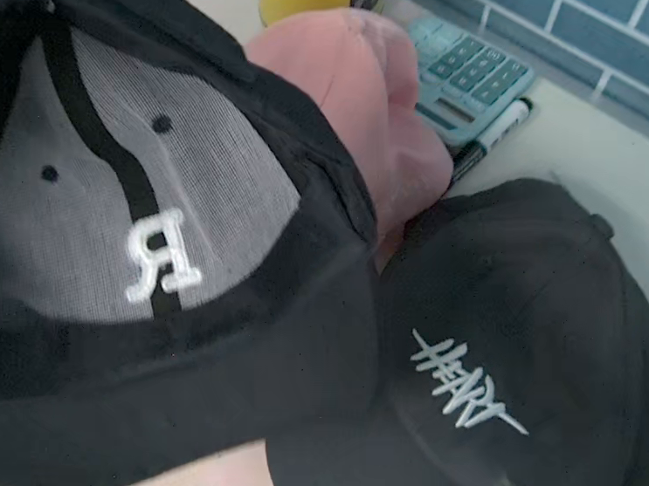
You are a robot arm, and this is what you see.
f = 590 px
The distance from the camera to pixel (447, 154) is 442 mm.
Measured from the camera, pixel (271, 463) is 369 mm away.
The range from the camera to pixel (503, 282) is 367 mm.
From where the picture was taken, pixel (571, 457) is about 340 mm away.
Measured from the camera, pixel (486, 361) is 360 mm away.
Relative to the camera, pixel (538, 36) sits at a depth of 562 mm.
